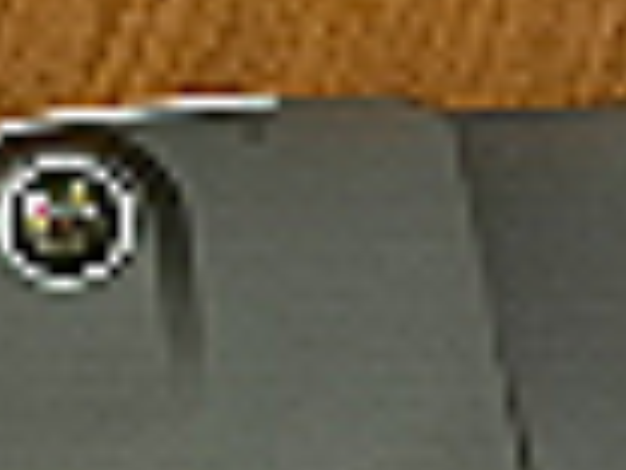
Question: What distance separates the spot at pixel (294, 78) from the camera? Write numbers in words.
Answer: Eighty centimetres.

Question: What distance separates the spot at pixel (126, 102) from the camera? Write numbers in words.
Answer: Seventy-seven centimetres.

Question: What distance separates the spot at pixel (294, 283) from the camera? Write numbers in words.
Answer: Forty-six centimetres.

Question: What distance separates the spot at pixel (607, 439) from the camera? Write numbers in words.
Answer: Forty-seven centimetres.

Question: What distance separates the spot at pixel (174, 343) from the camera? Write numbers in words.
Answer: Forty-four centimetres.

Question: What distance separates the spot at pixel (367, 391) from the camera? Write numbers in words.
Answer: Forty-four centimetres.

Question: Let me know the depth of the spot at pixel (535, 439). Write numbers in words.
Answer: Forty-seven centimetres.

